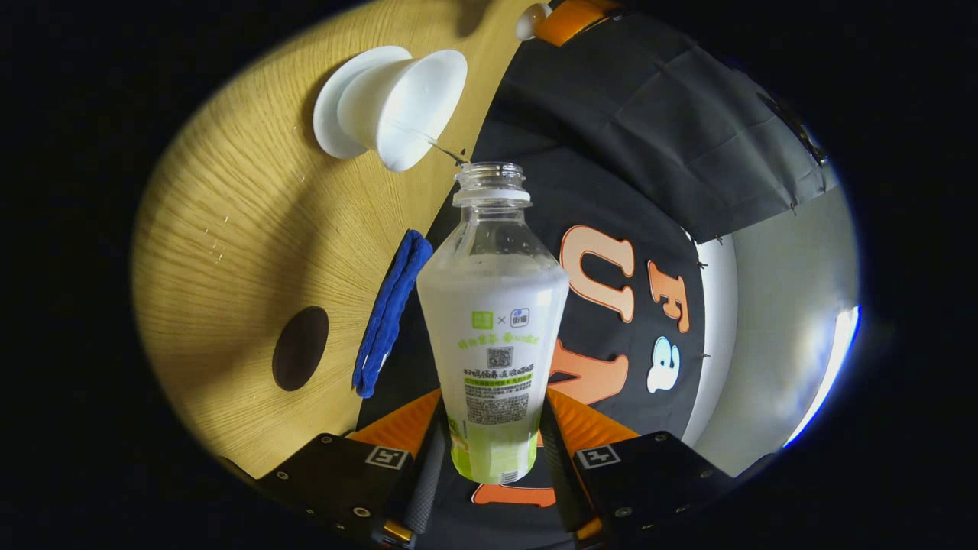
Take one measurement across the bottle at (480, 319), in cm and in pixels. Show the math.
Real size ≈ 5.1 cm
Endpoints: (422, 308), (557, 335)
Size in the image = √((557 − 422)² + (335 − 308)²) = 138 px
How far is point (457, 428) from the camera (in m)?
0.10
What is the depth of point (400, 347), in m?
0.53
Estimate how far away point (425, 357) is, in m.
0.53
